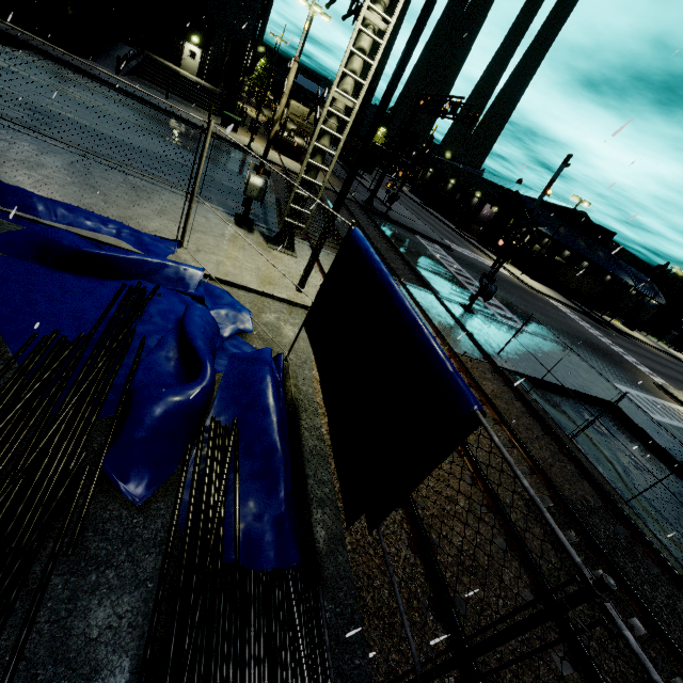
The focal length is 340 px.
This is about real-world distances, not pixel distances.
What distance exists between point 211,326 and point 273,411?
224cm

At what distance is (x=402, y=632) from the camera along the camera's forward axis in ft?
13.3

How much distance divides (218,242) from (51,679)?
9.38m

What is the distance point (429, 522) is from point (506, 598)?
141 cm

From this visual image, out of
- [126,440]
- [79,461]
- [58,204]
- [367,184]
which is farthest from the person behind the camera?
[367,184]

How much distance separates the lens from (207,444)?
4.68 meters

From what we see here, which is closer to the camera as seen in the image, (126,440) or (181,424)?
(126,440)

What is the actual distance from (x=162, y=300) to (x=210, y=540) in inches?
188

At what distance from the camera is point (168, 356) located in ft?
18.7

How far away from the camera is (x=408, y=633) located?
2668 millimetres

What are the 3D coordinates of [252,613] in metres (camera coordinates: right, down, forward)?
(-0.90, 2.75, 3.46)

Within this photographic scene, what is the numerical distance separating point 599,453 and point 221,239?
45.8 ft

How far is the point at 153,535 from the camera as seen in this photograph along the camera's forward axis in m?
3.79

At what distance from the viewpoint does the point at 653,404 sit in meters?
20.7

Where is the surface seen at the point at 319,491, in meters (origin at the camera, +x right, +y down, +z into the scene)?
(-0.33, 2.28, 5.20)

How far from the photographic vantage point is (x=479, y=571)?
518 centimetres

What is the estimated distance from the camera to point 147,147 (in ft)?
49.6

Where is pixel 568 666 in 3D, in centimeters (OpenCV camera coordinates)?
(304, 436, 458)

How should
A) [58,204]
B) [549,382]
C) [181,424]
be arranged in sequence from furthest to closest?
[549,382] → [58,204] → [181,424]

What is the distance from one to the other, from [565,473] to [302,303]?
813 cm

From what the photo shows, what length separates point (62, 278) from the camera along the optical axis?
6184 mm

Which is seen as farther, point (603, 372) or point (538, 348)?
point (603, 372)

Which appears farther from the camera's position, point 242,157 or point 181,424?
point 242,157
